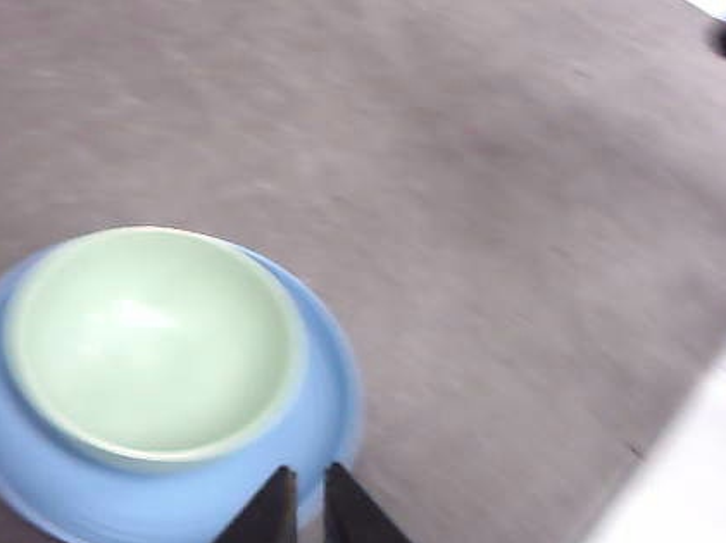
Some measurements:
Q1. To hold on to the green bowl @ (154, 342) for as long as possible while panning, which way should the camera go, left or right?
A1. Left.

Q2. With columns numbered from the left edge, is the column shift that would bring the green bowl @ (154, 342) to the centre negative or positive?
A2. Positive.

